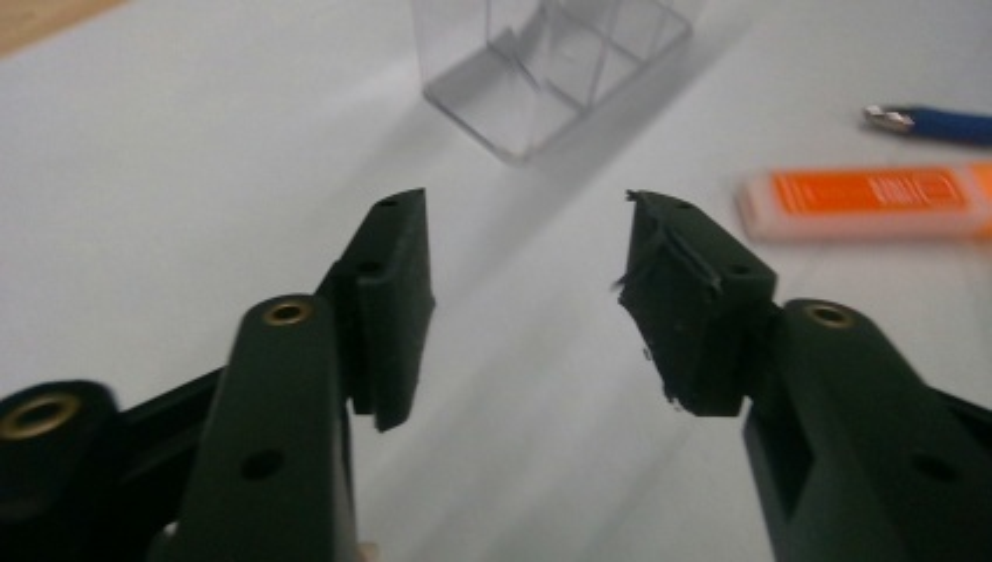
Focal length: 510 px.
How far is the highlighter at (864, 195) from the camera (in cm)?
18.8
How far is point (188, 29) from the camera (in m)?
0.227
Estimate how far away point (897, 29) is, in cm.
24.5
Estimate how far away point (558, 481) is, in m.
0.146
